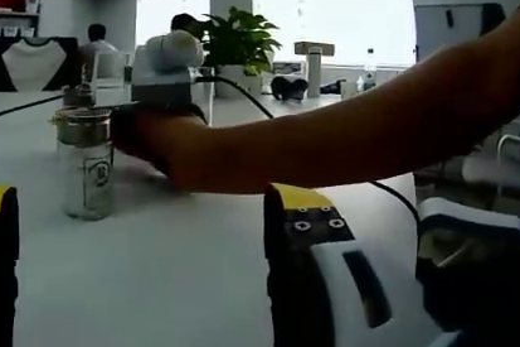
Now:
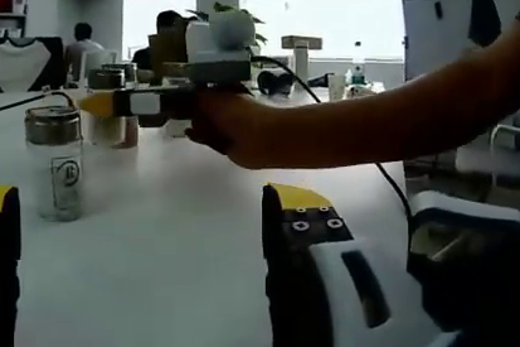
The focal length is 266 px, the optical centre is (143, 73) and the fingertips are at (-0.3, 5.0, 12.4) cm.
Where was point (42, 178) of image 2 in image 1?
[72, 178]
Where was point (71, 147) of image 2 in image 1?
[102, 147]
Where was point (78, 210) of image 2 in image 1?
[106, 210]
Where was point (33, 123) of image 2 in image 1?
[65, 123]
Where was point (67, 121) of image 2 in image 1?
[99, 123]
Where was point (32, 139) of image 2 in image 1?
[63, 139]
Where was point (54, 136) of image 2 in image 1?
[86, 137]
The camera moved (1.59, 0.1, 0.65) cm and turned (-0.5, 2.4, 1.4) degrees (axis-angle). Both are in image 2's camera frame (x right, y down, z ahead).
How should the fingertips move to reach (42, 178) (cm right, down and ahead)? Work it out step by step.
Same point in image 1: (72, 178)
Lens distortion: too large to triangulate
Estimated depth ~ 17.7 cm
Right of the camera ~ -7.6 cm
Down from the camera ~ 7.8 cm
From the fingertips = (right, down, depth) - fingertips = (-7.6, 7.8, 17.7) - (-0.3, 5.0, 12.4) = (-7.3, 2.8, 5.3) cm
Is that point where the fingertips would close? no
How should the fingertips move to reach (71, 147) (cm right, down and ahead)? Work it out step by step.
Same point in image 1: (102, 147)
Lens distortion: too large to triangulate
Estimated depth ~ 18.6 cm
Right of the camera ~ -5.4 cm
Down from the camera ~ 5.4 cm
From the fingertips = (right, down, depth) - fingertips = (-5.4, 5.4, 18.6) - (-0.3, 5.0, 12.4) = (-5.1, 0.4, 6.2) cm
Is that point where the fingertips would close? no
